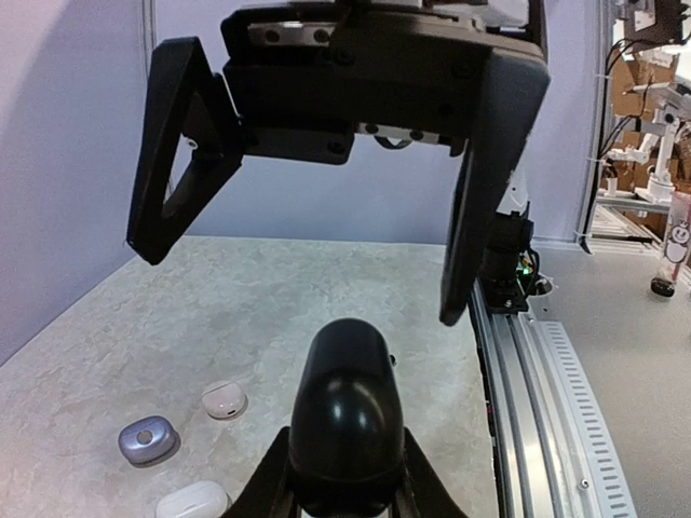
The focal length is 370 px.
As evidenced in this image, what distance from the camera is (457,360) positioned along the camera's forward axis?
437 millimetres

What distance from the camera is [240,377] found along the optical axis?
42.2cm

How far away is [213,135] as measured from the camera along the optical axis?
13.7cm

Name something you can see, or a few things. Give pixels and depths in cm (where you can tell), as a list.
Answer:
- pinkish case [224,399]: 36.7 cm
- glossy black charging case [393,359]
- grey-purple case [147,439]: 29.8 cm

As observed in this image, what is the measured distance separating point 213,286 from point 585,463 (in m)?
0.614

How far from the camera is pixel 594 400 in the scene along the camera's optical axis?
34.1 centimetres

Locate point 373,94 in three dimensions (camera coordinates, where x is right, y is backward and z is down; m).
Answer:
(0.012, -0.131, -0.061)

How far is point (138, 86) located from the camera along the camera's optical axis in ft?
2.405

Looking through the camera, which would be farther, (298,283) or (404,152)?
(404,152)

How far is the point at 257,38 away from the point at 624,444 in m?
0.469

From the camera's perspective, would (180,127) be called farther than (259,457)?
No

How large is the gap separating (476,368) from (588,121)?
0.595m

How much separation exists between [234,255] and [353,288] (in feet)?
0.936

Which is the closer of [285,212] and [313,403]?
[313,403]

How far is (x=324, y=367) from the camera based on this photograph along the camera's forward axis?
0.080 m

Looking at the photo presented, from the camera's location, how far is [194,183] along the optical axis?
0.439 feet

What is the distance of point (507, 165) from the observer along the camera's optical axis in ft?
0.285

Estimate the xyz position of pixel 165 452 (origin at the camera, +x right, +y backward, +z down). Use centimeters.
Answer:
(-17.9, -30.6, 20.1)
